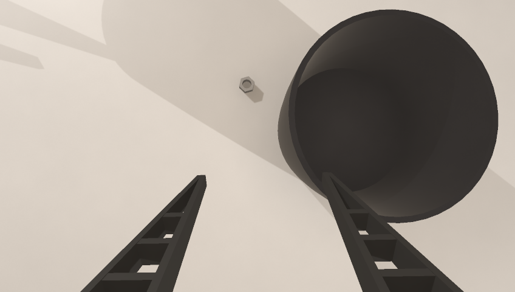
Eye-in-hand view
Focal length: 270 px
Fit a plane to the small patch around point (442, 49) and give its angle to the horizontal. 89°
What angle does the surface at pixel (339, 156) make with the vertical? 90°
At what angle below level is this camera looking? 86°
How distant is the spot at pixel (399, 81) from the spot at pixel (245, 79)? 101 millimeters
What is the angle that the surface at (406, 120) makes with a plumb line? 6°
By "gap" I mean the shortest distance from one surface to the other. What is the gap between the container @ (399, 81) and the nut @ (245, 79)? 23 millimeters
